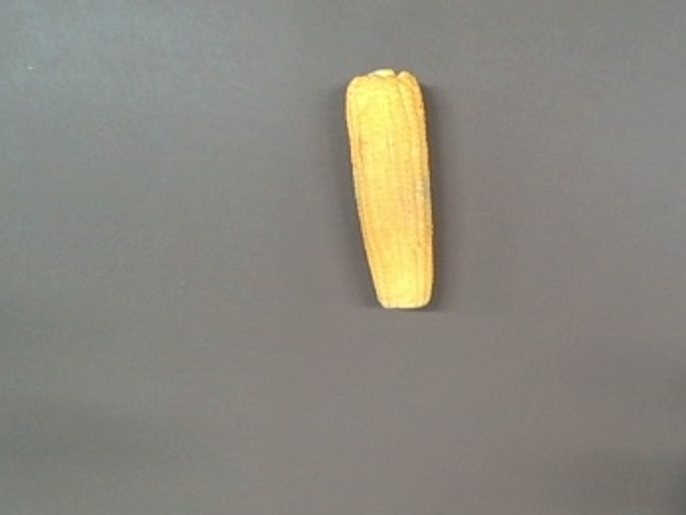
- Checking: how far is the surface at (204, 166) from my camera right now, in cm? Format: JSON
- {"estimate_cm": 56.0}
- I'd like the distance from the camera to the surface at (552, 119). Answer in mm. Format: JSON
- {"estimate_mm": 521}
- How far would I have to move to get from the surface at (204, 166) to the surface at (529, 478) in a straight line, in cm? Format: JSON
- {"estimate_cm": 32.8}
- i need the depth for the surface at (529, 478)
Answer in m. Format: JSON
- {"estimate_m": 0.554}
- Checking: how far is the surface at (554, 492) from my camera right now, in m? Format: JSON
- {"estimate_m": 0.553}
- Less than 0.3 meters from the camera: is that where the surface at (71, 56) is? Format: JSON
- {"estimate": false}
